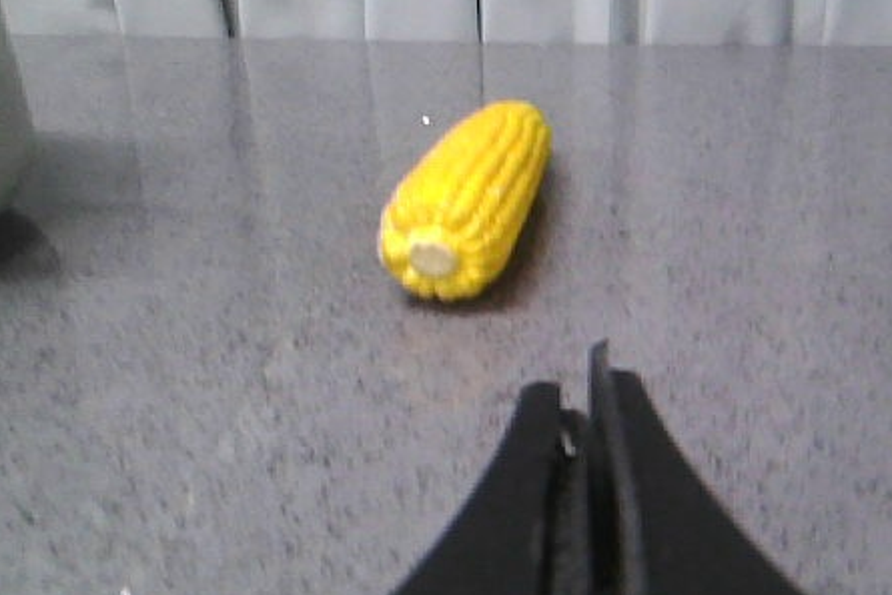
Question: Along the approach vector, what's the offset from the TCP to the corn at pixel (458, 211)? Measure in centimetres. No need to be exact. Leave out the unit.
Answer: 24

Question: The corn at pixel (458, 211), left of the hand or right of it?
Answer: left

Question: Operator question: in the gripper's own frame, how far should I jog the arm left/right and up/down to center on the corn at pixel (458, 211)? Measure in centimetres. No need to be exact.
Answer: left by 4, down by 7

